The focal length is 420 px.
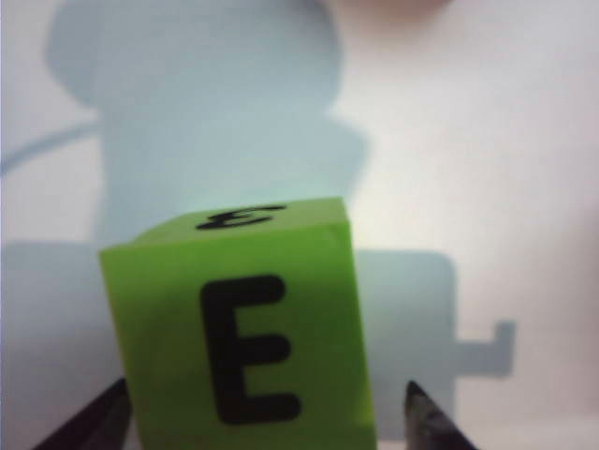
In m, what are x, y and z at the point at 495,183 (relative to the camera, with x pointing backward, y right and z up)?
(-0.125, 0.055, 0.013)

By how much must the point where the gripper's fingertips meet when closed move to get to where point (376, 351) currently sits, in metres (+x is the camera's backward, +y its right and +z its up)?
(-0.042, 0.031, -0.002)

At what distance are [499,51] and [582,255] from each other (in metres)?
0.07

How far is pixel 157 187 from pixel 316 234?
0.07 meters

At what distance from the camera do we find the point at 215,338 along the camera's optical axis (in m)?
0.08

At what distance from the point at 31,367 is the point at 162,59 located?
11.1cm

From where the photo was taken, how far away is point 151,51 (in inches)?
4.89

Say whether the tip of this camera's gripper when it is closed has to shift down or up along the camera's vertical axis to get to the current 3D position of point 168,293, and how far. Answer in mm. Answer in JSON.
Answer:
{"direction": "up", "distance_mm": 25}

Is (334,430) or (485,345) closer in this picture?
(334,430)

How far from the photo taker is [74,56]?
12.6 cm

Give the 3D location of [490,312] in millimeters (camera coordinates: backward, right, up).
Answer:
(-132, 57, -27)

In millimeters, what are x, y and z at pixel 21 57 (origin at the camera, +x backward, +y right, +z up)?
(-126, -85, 50)

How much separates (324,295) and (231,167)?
0.207 feet

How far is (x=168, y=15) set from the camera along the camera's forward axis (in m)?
0.12

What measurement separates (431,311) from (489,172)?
0.04m

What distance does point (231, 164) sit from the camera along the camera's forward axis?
12.9cm

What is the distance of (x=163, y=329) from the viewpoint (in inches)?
3.28

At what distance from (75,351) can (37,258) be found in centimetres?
3.3

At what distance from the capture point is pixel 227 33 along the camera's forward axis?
4.81 inches

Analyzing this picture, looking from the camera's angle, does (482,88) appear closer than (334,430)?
No

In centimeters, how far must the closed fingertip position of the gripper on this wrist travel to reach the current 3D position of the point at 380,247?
5.7

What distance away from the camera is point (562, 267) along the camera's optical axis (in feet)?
0.42

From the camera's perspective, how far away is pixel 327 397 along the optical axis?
0.08 meters

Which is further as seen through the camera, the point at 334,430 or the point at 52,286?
the point at 52,286

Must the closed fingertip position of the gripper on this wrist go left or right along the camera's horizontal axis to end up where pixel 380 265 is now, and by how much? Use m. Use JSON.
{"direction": "right", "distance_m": 0.032}
